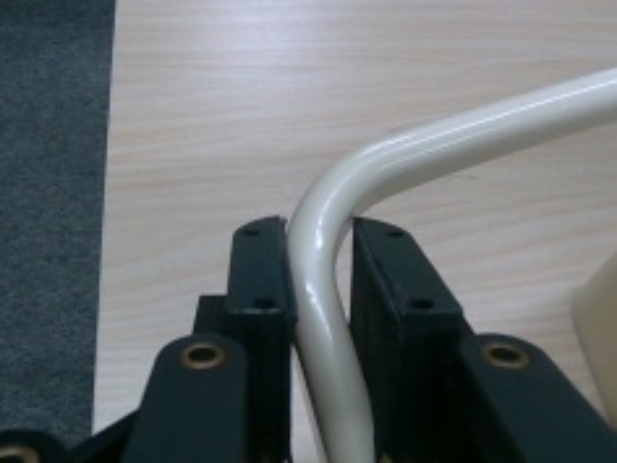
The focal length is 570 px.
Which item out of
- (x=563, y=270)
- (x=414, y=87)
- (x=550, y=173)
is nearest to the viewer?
(x=563, y=270)

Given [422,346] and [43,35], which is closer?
[422,346]

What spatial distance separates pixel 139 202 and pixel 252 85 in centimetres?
10.7

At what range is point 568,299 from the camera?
0.949 feet

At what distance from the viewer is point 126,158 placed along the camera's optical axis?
314 mm

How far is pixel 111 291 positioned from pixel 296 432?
0.364ft

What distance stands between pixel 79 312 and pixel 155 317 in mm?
737

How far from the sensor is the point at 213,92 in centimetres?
34.5

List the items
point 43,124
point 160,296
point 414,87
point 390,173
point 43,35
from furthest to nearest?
point 43,35 > point 43,124 > point 414,87 > point 160,296 > point 390,173

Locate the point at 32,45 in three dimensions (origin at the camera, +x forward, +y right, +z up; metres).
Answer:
(1.242, -0.629, 0.423)

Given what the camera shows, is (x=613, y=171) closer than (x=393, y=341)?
No

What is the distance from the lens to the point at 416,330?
74mm

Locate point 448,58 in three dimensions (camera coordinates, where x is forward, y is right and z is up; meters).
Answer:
(0.374, 0.090, 0.113)

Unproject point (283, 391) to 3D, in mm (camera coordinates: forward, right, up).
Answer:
(78, -4, -22)

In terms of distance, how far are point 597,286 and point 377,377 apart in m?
0.220

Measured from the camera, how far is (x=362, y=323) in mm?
90

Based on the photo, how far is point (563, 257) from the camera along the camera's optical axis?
302 mm

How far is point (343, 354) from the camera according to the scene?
3.32 inches

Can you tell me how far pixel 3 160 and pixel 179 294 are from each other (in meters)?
0.977

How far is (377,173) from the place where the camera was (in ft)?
0.310

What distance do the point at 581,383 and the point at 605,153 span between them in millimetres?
146

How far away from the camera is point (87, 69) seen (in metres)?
1.216

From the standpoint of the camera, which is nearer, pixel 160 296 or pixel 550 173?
pixel 160 296
